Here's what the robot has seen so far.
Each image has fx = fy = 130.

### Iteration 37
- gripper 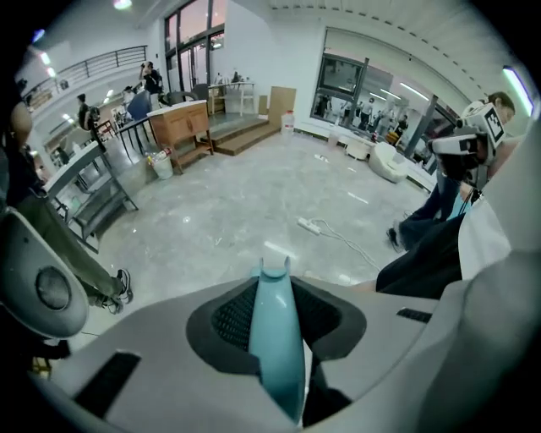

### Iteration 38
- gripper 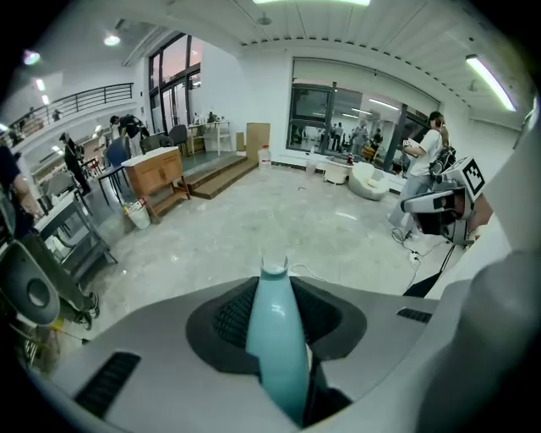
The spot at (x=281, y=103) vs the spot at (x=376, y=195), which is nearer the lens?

The spot at (x=376, y=195)

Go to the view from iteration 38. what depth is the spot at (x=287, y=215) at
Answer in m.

1.48 meters

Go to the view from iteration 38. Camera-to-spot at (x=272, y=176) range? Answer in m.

2.44 meters

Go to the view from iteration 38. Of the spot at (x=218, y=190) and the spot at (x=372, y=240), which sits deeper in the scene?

The spot at (x=218, y=190)

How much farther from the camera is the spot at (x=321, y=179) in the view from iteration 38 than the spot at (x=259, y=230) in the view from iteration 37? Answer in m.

1.58 meters

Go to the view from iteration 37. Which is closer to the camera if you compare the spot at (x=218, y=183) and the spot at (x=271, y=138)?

The spot at (x=218, y=183)

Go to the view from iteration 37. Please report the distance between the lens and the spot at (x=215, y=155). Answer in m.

1.66 meters

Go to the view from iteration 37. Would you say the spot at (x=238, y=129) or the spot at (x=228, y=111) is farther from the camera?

The spot at (x=228, y=111)

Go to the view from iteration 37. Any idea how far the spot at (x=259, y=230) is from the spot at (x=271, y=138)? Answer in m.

2.07 meters

